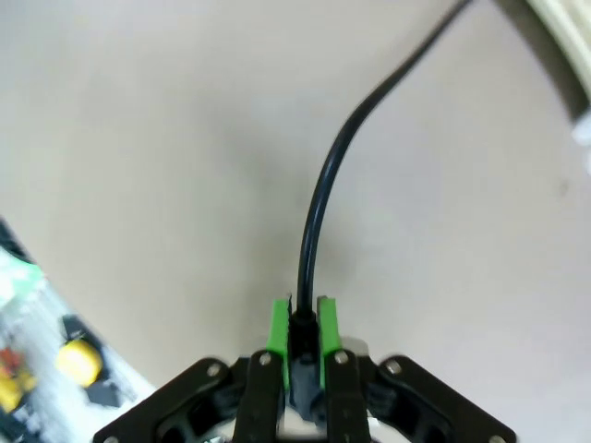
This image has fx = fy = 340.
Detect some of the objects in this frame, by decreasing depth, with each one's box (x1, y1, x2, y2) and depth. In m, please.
1. yellow and black object: [56, 315, 122, 407]; 0.356 m
2. green plastic object: [0, 247, 44, 306]; 0.347 m
3. green plastic object: [318, 297, 342, 389]; 0.113 m
4. green plastic object: [266, 300, 290, 390]; 0.113 m

